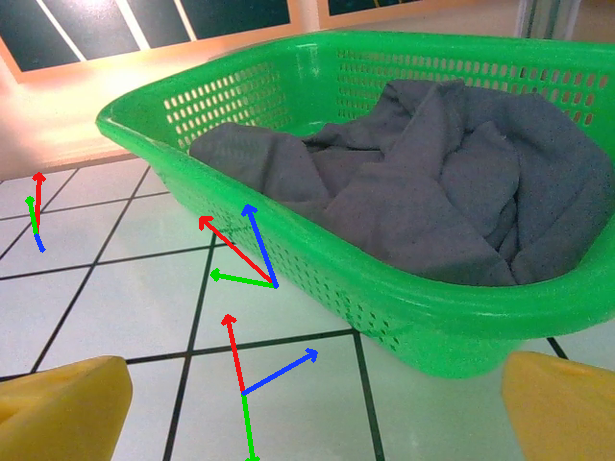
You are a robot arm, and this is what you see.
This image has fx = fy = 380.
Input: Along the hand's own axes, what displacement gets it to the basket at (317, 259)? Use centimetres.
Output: right by 0.1 / up by 0.3 / forward by 5.0
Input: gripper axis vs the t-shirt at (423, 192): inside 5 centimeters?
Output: No.
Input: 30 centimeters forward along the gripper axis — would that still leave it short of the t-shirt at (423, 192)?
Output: No.
